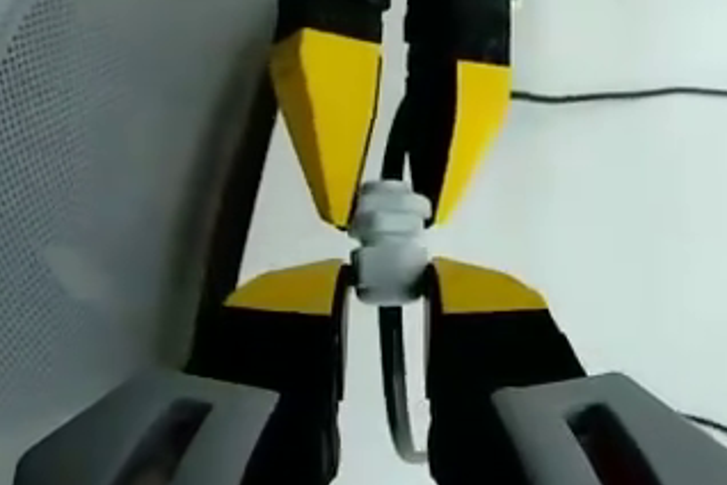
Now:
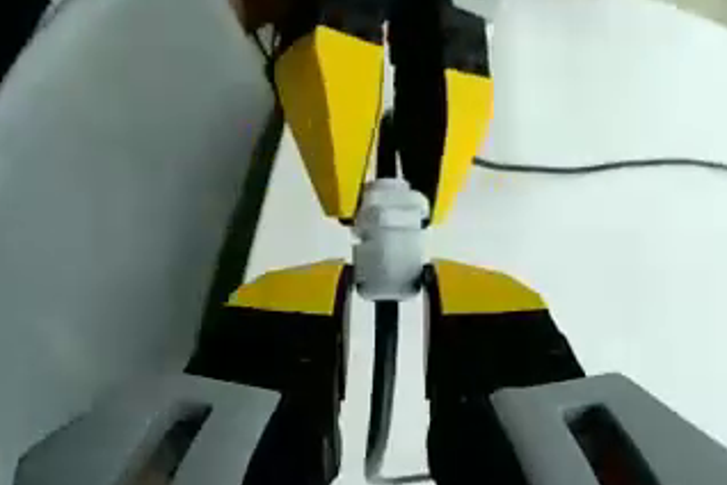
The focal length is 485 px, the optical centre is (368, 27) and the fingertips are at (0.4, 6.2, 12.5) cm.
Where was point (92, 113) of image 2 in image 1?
[76, 36]
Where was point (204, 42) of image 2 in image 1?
out of view
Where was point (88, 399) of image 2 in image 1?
[87, 392]
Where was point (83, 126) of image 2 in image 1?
[67, 57]
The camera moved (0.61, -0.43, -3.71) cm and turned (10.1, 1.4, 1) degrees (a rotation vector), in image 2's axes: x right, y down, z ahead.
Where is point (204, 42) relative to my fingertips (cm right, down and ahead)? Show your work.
Same point in image 1: out of view, so can't triangulate
Depth by eye: about 34.5 cm
Right of the camera: about -12.2 cm
Down from the camera: about 1.1 cm
From the fingertips = (right, down, depth) - fingertips = (-12.2, 1.1, 34.5) - (0.4, 6.2, 12.5) = (-12.6, -5.1, 22.0) cm
Would the fingertips close on that exact spot? no
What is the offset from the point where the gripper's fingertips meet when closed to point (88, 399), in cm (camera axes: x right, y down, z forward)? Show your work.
Same point in image 1: (87, 392)
Lens distortion: too large to triangulate
Depth by eye: about 19.4 cm
Right of the camera: about -17.4 cm
Down from the camera: about 23.0 cm
From the fingertips = (right, down, depth) - fingertips = (-17.4, 23.0, 19.4) - (0.4, 6.2, 12.5) = (-17.8, 16.8, 6.9) cm
Would the fingertips close on that exact spot? no
